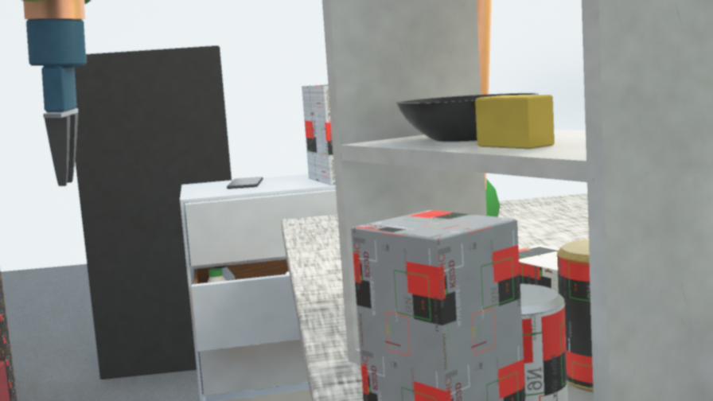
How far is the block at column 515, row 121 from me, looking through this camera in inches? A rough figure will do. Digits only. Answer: 26
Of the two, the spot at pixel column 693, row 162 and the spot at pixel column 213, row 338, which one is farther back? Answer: spot at pixel column 213, row 338
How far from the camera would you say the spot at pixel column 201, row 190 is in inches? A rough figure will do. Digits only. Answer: 80
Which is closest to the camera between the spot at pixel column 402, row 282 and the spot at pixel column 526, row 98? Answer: spot at pixel column 402, row 282
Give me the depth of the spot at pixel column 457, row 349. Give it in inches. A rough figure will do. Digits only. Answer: 19
